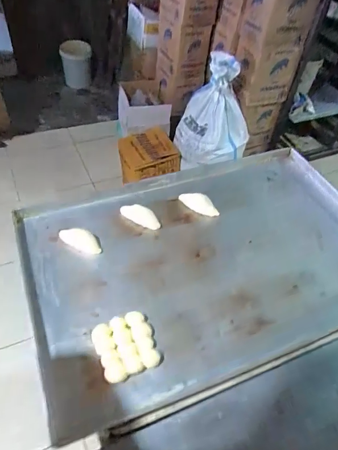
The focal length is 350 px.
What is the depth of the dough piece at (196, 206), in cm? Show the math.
Edges: (178, 196), (219, 213)
True span ≈ 9.7 cm
Span in pixels = sqrt((219 - 178)^2 + (213 - 196)^2) = 44 px
Depth = focal length * true span / span in pixels = 350 * 9.7 / 44 = 77.2 cm
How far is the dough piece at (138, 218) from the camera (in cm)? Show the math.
Edges: (120, 208), (160, 226)
True span ≈ 9.3 cm
Span in pixels = sqrt((160 - 120)^2 + (226 - 208)^2) = 44 px
Depth = focal length * true span / span in pixels = 350 * 9.3 / 44 = 74.0 cm
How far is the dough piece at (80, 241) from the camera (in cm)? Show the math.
Edges: (58, 233), (101, 250)
True span ≈ 8.9 cm
Span in pixels = sqrt((101 - 58)^2 + (250 - 233)^2) = 46 px
Depth = focal length * true span / span in pixels = 350 * 8.9 / 46 = 67.7 cm
